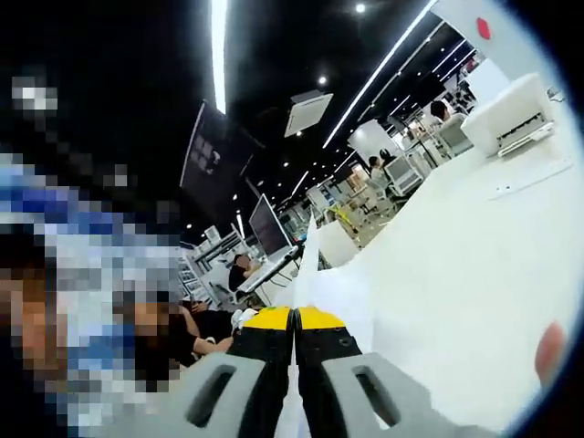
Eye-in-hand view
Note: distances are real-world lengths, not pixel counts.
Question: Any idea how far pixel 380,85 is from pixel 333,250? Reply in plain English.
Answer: Pixel 380,85 and pixel 333,250 sit about 4.81 m from each other.

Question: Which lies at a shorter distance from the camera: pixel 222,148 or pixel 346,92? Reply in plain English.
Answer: In this photo, of pixel 222,148 and pixel 346,92, the one closer to the camera is pixel 222,148.

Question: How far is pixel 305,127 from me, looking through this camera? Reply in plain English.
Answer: Along the camera's viewing axis, pixel 305,127 is 3.54 m out.

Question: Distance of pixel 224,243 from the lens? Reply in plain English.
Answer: In this image, the depth of pixel 224,243 is roughly 4.65 m.

